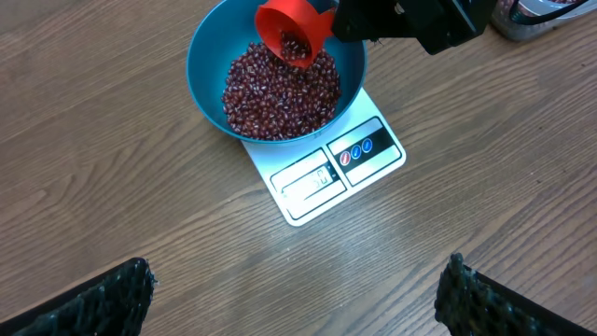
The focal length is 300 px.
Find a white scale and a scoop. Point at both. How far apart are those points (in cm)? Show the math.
White scale: at (315, 172), depth ≈ 33.5 cm
Scoop: at (284, 15), depth ≈ 26.2 cm
Offset across the image ≈ 14.0 cm
Depth offset = 33.5 − 26.2 = 7.3 cm
Total distance = √(offset across the image² + depth offset²) = √(14.0² + 7.3²) = 15.8 cm
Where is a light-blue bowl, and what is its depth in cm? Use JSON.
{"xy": [225, 33], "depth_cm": 31.6}
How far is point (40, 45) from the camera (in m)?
0.424
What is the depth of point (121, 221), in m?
0.354
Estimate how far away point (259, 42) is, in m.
0.344
